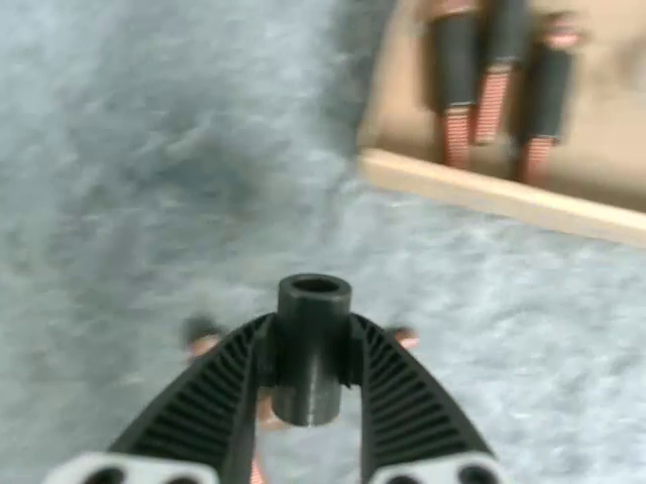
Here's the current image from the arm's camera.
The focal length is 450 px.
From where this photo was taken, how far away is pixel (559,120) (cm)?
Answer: 17.7
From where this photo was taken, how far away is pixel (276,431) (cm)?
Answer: 19.9
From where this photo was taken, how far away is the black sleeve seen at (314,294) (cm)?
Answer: 11.5
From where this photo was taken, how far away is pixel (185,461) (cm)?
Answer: 7.6
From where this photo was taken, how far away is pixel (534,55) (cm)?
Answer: 18.5
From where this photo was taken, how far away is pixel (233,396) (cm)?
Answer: 9.4
